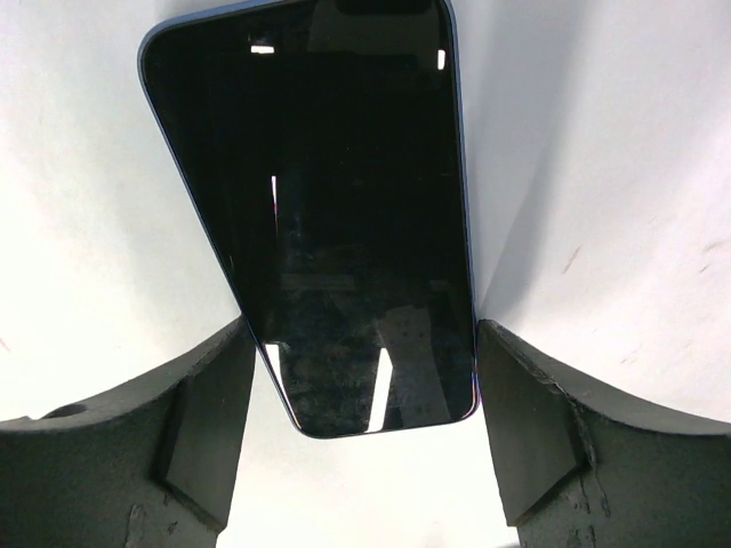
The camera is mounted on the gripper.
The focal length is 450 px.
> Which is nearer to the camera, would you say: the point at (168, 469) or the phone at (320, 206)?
the point at (168, 469)
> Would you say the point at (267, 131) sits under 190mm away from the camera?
yes
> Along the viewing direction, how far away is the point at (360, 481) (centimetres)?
22.5cm
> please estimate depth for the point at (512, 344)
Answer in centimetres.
11.6cm
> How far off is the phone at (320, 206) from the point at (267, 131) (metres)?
0.024m
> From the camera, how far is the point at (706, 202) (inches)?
5.0in
